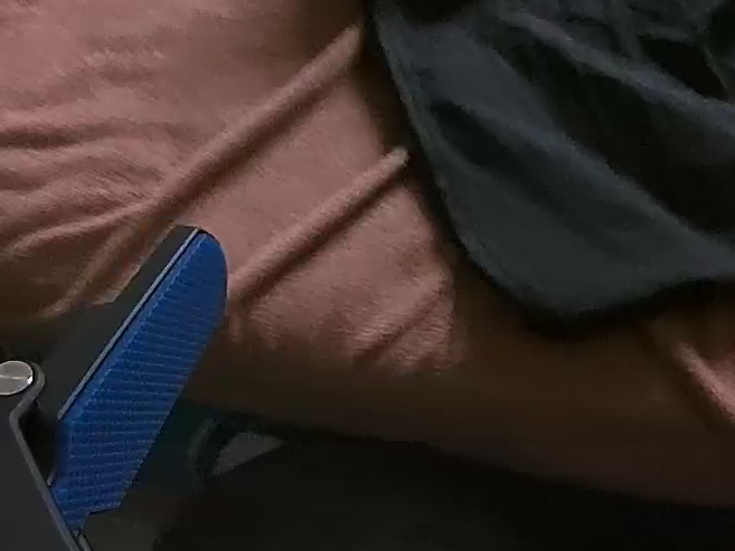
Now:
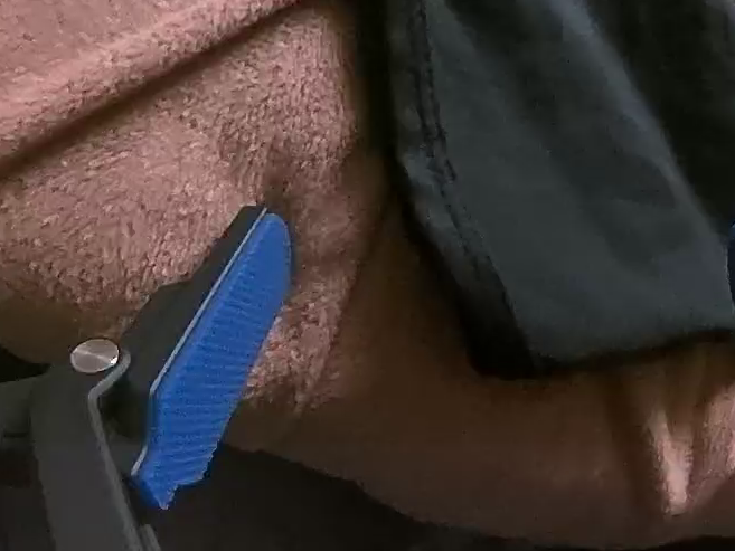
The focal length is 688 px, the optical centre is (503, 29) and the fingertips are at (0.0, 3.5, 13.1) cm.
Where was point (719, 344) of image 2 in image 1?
[730, 299]
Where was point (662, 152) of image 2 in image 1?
[641, 198]
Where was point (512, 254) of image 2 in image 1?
[537, 270]
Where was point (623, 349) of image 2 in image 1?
[626, 302]
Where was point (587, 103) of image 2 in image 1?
[574, 186]
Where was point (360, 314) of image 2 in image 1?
[461, 316]
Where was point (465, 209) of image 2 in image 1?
[502, 254]
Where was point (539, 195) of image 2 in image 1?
[551, 238]
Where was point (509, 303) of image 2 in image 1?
[538, 290]
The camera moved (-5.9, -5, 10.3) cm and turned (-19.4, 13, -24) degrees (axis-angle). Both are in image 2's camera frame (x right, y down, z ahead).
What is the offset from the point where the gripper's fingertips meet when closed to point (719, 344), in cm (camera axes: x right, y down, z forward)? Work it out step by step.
Match in image 1: (730, 299)
Lens distortion: significant, but it mostly cancels in the depth
Without the rotation = (730, 299) rotated by (19.4, -13, 24) degrees = (490, 84)
Disparity in y = 84 - 344 = -260 px
Pixels from centre = 84 - 29 = 55 px
Depth = (focal length * move down - pixels from centre * move ahead) / disparity = (688 * (-5) - 55 * 10.3) / (-260) = (-3440 - 566.5) / (-260) = -4006.5 / (-260) = 15.4 cm
Right of the camera: about 5.5 cm
Down from the camera: about 7.9 cm
From the fingertips = (right, down, depth) - fingertips = (5.5, 7.9, 15.4) - (0.0, 3.5, 13.1) = (5.5, 4.4, 2.3) cm
Is that point where the fingertips would close? no
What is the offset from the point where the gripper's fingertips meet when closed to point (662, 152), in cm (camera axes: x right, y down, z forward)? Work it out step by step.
Match in image 1: (641, 198)
Lens distortion: small
Without the rotation = (641, 198) rotated by (19.4, -13, 24) degrees = (455, -26)
Disparity in x = 455 - 662 = -207 px
Pixels from centre = 455 - 503 = -48 px
Depth = (focal length * move right - pixels from centre * move ahead) / disparity = (688 * (-5.9) - (-48) * 10.3) / (-207) = (-4059.2 - (-494.4)) / (-207) = -3564.8 / (-207) = 17.2 cm
Right of the camera: about 4.1 cm
Down from the camera: about 3.2 cm
From the fingertips = (right, down, depth) - fingertips = (4.1, 3.2, 17.2) - (0.0, 3.5, 13.1) = (4.1, -0.3, 4.1) cm
Is that point where the fingertips would close? no
